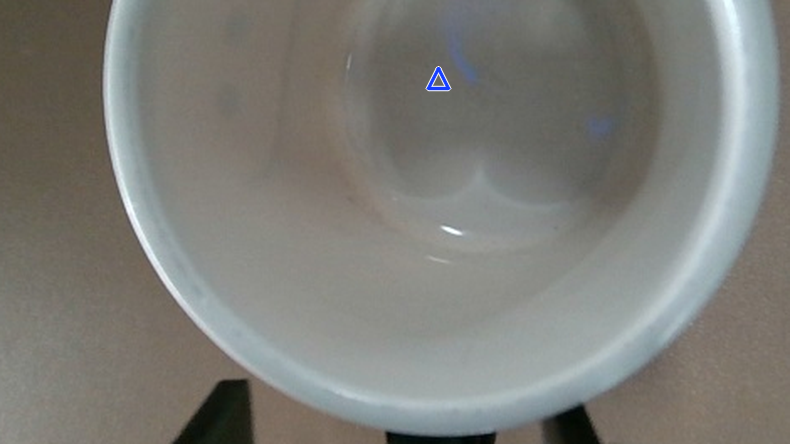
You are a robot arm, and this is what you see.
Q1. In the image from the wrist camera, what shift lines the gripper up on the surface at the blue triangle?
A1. 0.4 inches to the right / 3.2 inches up

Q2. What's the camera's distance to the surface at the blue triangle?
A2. around 6.9 inches

